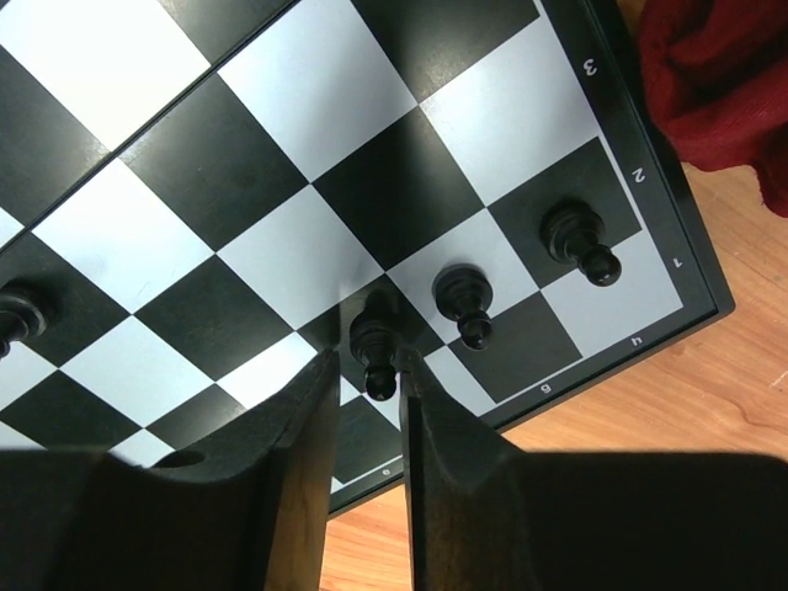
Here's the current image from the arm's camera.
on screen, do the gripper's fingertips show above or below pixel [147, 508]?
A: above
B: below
A
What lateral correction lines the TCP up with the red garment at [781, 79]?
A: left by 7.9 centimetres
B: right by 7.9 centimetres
B
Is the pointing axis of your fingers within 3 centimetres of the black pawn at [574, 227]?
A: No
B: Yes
A
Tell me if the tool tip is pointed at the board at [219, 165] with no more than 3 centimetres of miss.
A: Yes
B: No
B
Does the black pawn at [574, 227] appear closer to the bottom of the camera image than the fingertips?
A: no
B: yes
A
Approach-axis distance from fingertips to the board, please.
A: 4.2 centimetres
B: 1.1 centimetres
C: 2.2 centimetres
C
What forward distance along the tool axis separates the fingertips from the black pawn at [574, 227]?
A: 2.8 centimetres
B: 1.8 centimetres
B
